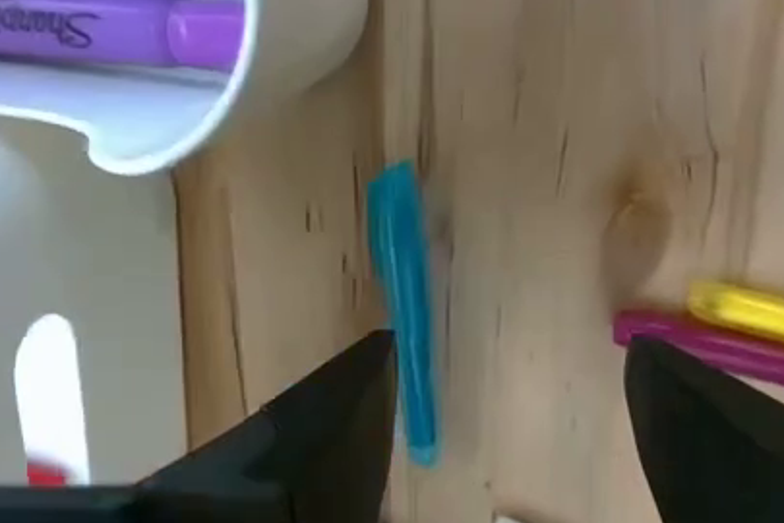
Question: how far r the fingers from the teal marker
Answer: My estimate: 63 millimeters.

